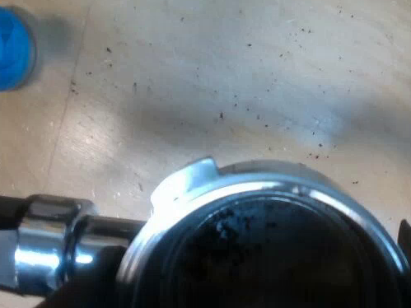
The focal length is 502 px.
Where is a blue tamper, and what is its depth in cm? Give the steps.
Position in the image: (5, 44)
Opposite edges: (12, 9), (12, 89)
Span in pixels = 89 - 9 = 80 px
Actual span: about 4.8 cm
Distance = focal length * actual span / span in pixels = 502 * 4.8 / 80 = 30.1 cm
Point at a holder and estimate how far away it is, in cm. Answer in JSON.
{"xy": [277, 176], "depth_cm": 10.3}
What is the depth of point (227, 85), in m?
0.275
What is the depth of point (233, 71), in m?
0.274
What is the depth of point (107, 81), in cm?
29.3
